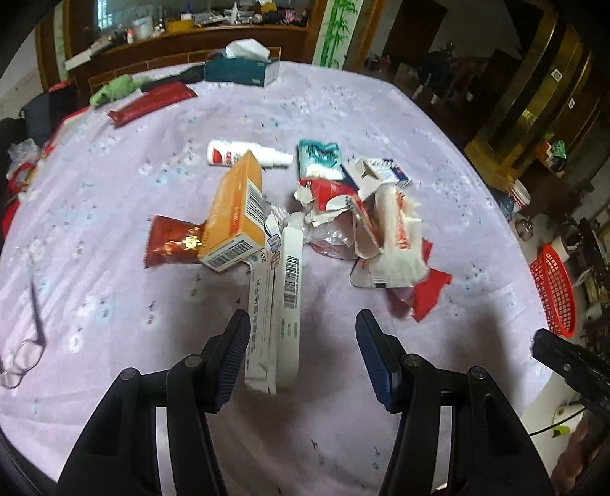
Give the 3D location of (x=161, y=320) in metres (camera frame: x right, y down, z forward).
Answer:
(-0.116, 0.054, 0.161)

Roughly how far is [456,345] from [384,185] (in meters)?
0.182

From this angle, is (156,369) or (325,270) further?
(325,270)

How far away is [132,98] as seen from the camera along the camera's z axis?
32.7 cm

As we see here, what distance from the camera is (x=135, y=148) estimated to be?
0.249 metres

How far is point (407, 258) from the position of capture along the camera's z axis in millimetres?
166

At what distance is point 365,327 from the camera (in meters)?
0.101

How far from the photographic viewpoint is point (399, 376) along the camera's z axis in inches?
2.65

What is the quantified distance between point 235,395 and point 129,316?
112 millimetres

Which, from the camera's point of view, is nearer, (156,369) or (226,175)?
(156,369)

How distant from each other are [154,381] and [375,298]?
18.6cm

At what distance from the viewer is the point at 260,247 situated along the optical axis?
6.26 inches

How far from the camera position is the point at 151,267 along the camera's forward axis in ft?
0.591

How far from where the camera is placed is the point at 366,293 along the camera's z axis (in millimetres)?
206

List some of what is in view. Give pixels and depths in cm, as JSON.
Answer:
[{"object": "red scrap", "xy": [429, 292], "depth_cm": 16.8}, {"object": "long white barcoded carton", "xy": [280, 305], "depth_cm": 15.0}, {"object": "orange box", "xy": [238, 214], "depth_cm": 15.2}]

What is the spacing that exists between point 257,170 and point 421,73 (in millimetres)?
3554

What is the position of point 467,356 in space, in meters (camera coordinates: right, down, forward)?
(0.174, 0.109, 0.187)

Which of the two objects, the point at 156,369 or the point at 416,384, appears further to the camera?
the point at 156,369
